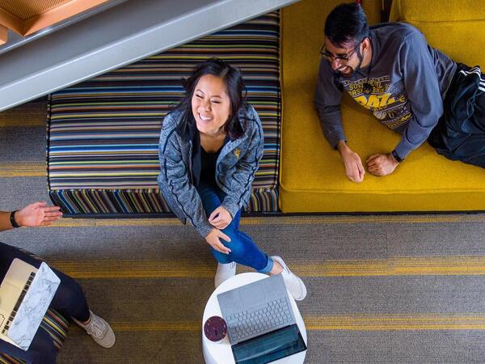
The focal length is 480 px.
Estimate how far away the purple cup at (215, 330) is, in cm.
197.9
